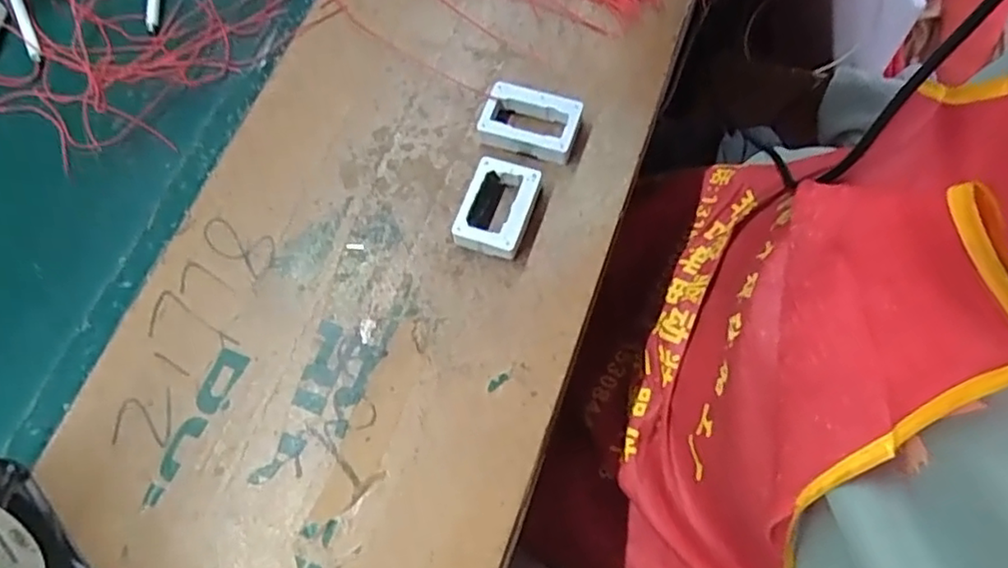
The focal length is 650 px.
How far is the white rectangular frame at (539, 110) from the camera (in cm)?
42.3
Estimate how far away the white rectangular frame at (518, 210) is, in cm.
40.2
